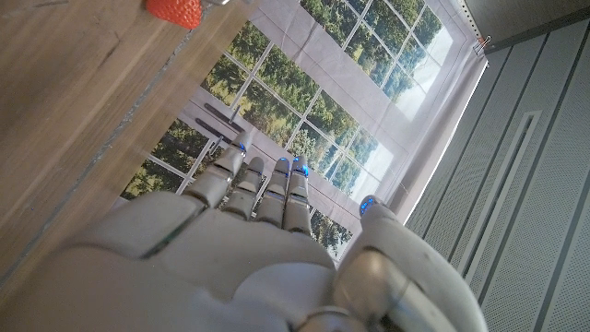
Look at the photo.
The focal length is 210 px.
**How far apart, point to point, are the surface at (223, 116) and the surface at (418, 174)? Give it in centimeters. Use a full sentence.**
The surface at (418, 174) lies at a distance from the surface at (223, 116) of about 76.1 centimetres.

**How far is the surface at (354, 61) from me, looking through this camera? Give it in centimeters. Use a full sentence.**
The camera is separated from the surface at (354, 61) by 71.3 centimetres.

**From where the camera sits, does the surface at (223, 116) lie nearer than the surface at (411, 15)? Write 1 for yes and 0 for no.**
1

